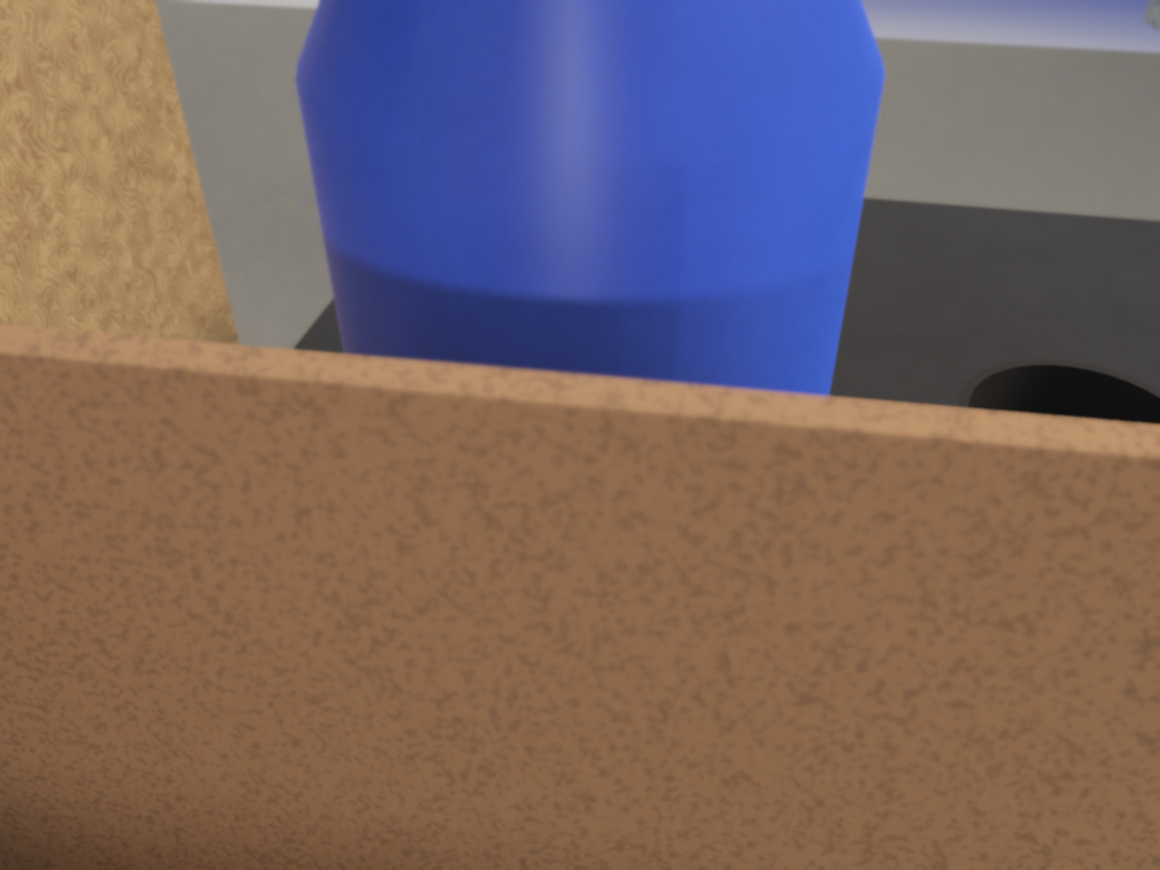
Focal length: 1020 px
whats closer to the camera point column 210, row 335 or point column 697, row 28 point column 697, row 28
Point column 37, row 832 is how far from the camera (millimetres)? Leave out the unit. 181
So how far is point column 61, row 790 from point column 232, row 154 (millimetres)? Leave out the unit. 3296
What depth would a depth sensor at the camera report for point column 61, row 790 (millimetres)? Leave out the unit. 170
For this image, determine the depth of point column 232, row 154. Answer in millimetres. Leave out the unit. 3171
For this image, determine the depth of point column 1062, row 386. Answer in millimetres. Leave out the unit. 302
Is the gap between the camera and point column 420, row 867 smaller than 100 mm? No
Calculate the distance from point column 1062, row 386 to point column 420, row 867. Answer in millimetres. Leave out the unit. 233
